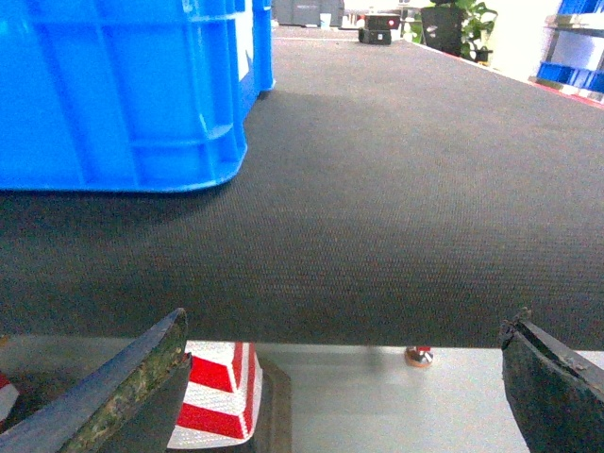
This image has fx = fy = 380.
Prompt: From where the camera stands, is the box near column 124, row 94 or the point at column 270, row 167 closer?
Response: box near column 124, row 94

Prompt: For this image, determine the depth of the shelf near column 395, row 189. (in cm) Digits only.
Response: 24.6

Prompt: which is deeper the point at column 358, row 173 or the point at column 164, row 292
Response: point at column 358, row 173

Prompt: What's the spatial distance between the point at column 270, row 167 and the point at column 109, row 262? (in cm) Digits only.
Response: 12.7

